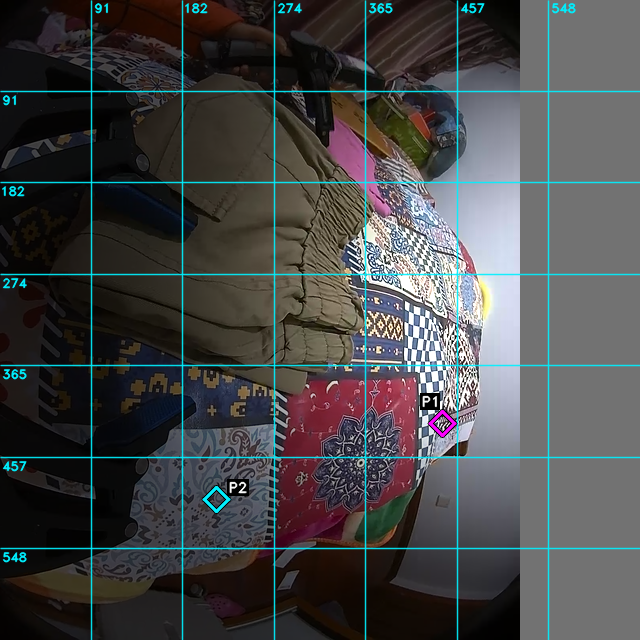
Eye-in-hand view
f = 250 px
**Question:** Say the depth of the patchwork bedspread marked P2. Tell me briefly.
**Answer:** Around 5 inches.

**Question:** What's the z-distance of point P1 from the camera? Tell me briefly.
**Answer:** Looks like 12 inches.

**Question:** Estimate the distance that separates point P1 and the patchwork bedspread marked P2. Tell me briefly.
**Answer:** roughly 16 inches

